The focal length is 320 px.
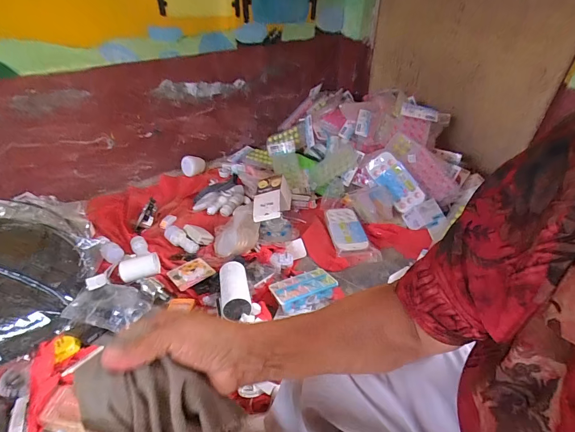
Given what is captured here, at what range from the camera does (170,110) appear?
1389mm

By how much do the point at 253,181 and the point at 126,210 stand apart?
54.3cm

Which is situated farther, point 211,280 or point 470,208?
point 211,280

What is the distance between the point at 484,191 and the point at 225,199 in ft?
3.754

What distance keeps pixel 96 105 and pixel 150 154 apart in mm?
293

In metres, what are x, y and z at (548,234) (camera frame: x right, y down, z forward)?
(0.154, 0.011, 0.189)

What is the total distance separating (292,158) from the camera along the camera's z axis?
5.157 ft

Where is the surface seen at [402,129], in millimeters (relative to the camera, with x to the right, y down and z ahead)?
(519, -389, 1452)

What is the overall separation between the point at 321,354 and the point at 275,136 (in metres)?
1.461

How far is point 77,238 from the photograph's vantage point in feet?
3.477

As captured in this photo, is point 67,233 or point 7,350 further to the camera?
point 67,233

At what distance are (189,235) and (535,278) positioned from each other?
3.536 feet

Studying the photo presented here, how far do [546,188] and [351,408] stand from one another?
11.85 inches

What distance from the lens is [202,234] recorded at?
1.151 metres

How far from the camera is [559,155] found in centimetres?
20.5

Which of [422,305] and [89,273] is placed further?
[89,273]

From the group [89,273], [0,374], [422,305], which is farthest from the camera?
[89,273]

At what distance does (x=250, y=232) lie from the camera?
1.176m

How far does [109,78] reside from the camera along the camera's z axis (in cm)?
116.9

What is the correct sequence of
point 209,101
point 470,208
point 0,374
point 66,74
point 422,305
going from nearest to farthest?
point 470,208, point 422,305, point 0,374, point 66,74, point 209,101

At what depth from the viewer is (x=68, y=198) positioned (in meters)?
1.351

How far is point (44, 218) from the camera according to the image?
1.071m

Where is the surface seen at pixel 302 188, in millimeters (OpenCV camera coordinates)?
(66, -127, 1463)
